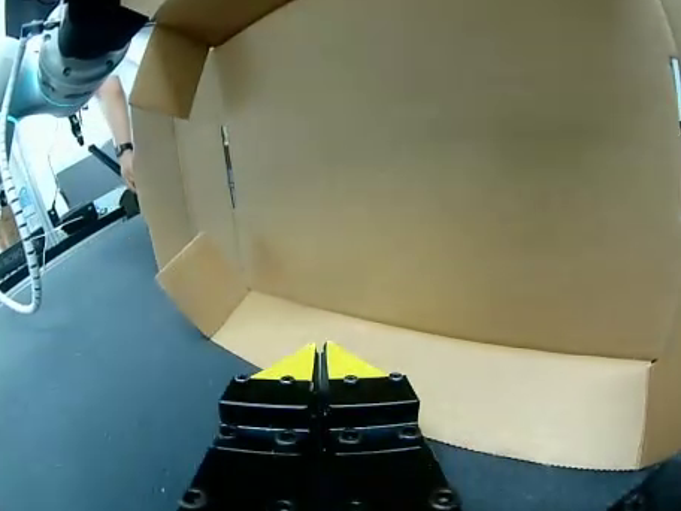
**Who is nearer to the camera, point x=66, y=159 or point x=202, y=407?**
point x=202, y=407

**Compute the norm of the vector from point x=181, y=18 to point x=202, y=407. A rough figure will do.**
about 18 cm

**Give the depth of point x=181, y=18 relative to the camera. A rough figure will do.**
about 11 cm

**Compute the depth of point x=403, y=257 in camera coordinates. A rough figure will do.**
about 13 cm

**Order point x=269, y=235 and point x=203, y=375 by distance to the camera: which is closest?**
point x=203, y=375

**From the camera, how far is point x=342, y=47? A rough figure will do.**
about 11 cm

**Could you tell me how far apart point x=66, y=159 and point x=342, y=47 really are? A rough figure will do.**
about 324 cm

